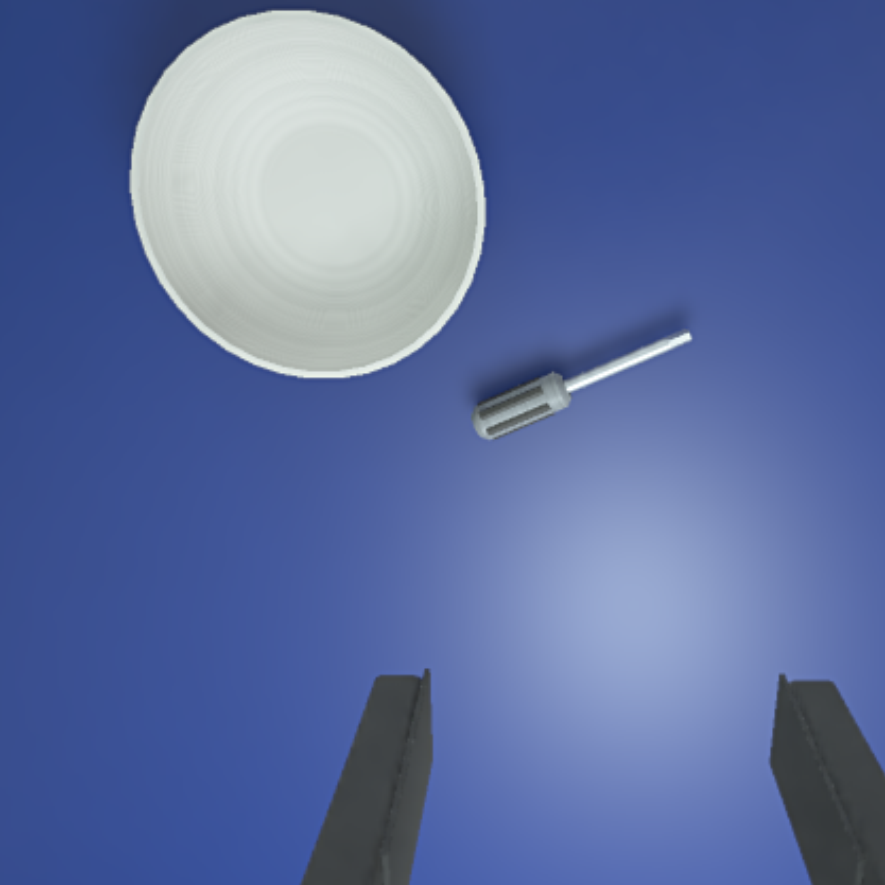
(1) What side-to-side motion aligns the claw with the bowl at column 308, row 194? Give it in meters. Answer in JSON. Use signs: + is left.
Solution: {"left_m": 0.113}
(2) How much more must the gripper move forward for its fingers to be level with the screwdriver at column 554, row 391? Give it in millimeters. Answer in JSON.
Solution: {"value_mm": 297}
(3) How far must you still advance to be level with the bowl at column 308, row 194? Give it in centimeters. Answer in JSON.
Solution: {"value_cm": 31.0}
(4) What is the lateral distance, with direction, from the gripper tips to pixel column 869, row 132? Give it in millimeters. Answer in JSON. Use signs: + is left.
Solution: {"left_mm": -128}
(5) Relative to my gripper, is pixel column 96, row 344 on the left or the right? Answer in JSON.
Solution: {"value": "left"}
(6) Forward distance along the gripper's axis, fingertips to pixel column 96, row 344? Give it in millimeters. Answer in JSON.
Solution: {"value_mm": 317}
